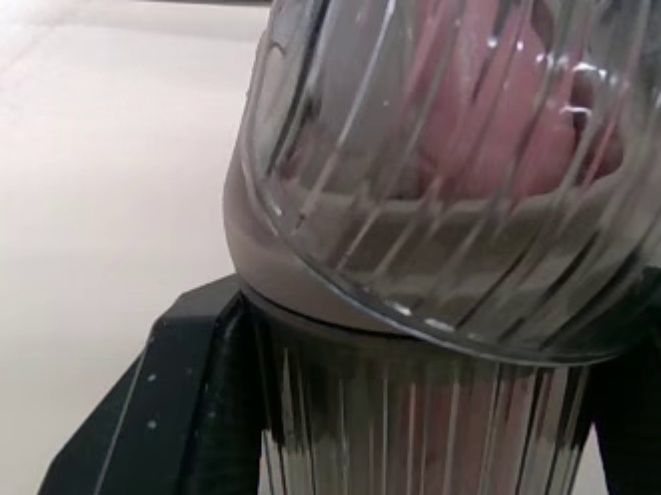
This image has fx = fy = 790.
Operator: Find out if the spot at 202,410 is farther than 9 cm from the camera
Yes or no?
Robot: No
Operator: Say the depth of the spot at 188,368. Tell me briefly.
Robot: Seen from the camera, the spot at 188,368 lies at a depth of 7.3 cm.
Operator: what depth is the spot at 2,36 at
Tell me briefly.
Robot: The camera sees the spot at 2,36 at a depth of 33.1 cm.
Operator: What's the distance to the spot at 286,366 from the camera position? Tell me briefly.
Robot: Looking through the camera, the spot at 286,366 is about 8.3 cm away.
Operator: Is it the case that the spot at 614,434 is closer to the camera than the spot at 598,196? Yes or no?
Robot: No
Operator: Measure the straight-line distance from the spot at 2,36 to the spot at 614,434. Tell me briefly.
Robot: Straight-line distance, the spot at 2,36 to the spot at 614,434: 31.6 cm.
